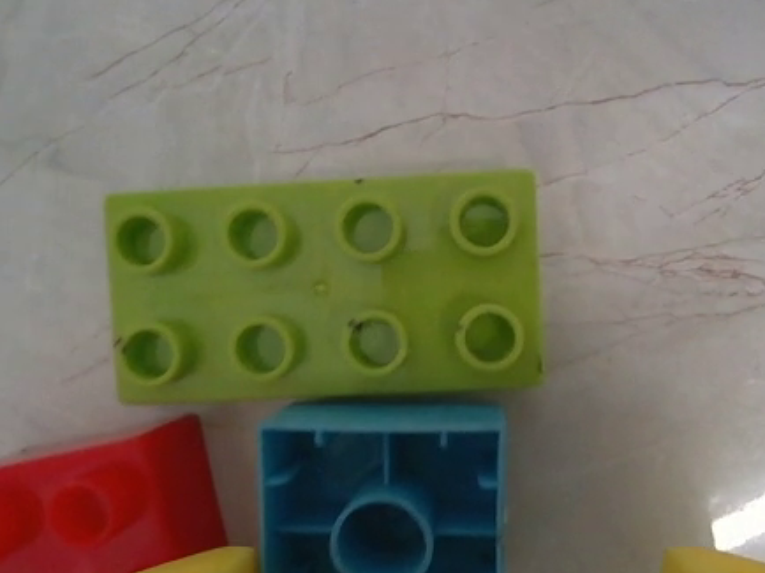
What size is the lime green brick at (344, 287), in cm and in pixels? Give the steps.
Physical size ≈ 6.2 cm
Endpoints: (111, 299), (538, 278)
Size in pixels = √((538 - 111)² + (299 - 278)²) = 428 px
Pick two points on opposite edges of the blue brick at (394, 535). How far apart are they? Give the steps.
Physical size ≈ 3.1 cm
Endpoints: (263, 535), (501, 535)
Size in pixels = 501 - 263 = 238 px
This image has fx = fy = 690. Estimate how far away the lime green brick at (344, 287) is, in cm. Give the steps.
Distance = focal length · physical size / size in pixels = 690 · 6.2 / 428 = 10.0 cm
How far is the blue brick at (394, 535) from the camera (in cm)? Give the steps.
Distance = focal length · physical size / size in pixels = 690 · 3.1 / 238 = 9.0 cm
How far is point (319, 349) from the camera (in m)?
0.100
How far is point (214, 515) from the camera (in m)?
0.109
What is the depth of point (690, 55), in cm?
10.7
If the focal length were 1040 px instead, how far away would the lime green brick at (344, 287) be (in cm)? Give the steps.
Distance = focal length · physical size / size in pixels = 1040 · 6.2 / 428 = 15.1 cm
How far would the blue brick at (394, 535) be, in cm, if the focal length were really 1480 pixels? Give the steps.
Distance = focal length · physical size / size in pixels = 1480 · 3.1 / 238 = 19.3 cm
